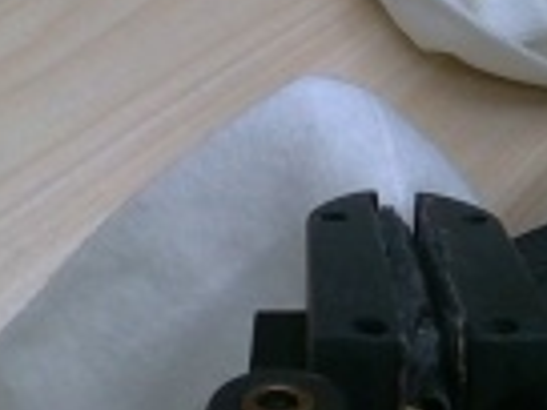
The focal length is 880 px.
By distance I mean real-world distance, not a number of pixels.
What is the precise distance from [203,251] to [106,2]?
0.135 meters

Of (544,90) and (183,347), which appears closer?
(183,347)

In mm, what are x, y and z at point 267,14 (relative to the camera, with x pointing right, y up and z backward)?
(-1, 50, -232)

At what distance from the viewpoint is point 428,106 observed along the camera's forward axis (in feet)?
0.724

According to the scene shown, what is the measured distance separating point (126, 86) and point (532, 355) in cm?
15.3

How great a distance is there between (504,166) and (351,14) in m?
0.060

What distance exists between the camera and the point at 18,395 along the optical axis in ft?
0.407

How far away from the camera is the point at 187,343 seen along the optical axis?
0.363 feet

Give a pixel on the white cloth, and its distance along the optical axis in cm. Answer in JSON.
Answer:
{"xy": [174, 307], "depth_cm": 11.0}

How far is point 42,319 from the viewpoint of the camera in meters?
0.121

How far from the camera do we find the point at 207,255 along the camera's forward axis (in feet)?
0.352

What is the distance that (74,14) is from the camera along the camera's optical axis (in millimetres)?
221

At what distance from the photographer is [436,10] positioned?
218mm

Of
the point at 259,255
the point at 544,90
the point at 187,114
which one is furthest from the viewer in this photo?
the point at 544,90

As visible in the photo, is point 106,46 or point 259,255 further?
point 106,46

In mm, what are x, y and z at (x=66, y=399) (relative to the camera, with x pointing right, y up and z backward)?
(-28, -26, -119)

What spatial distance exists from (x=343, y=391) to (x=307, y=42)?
164mm

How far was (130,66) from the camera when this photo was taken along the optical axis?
21.4 centimetres
